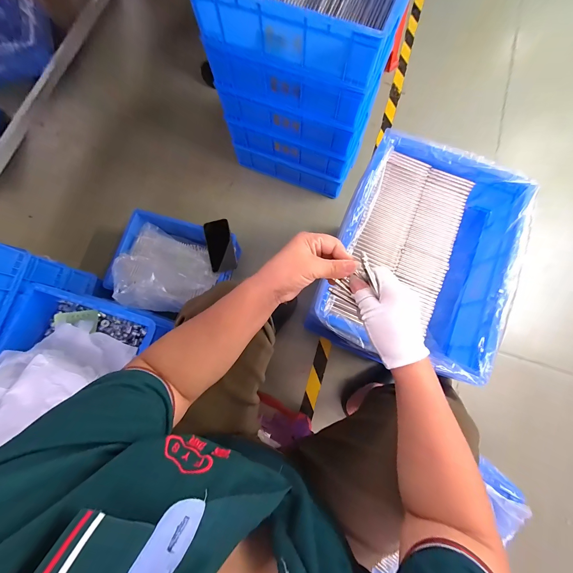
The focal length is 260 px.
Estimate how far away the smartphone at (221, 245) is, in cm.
79.0
